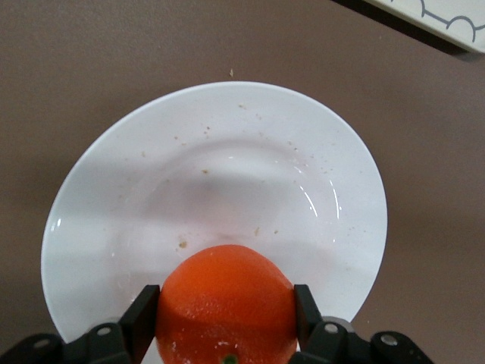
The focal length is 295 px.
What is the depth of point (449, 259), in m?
0.301
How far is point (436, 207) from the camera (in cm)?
27.6
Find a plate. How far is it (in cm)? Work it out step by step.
Position in the image: (228, 167)
Endpoints: (48, 219), (384, 195)
Size in the image = √((384 − 48)² + (219 − 195)²) = 337 px
True size ≈ 20.7 cm
Distance = focal length × true size / size in the image = 295 × 20.7 / 337 = 18.1 cm
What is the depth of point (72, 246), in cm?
17.0
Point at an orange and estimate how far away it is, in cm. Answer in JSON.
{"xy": [228, 299], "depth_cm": 13.1}
